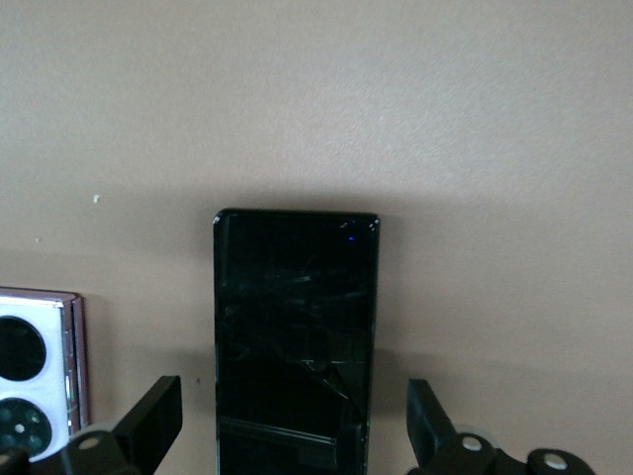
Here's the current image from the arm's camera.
**Question:** Determine whether the long slim black phone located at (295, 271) is within 0.1 metres of the end-effector fingertips. Answer in JSON.
**Answer:** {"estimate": true}

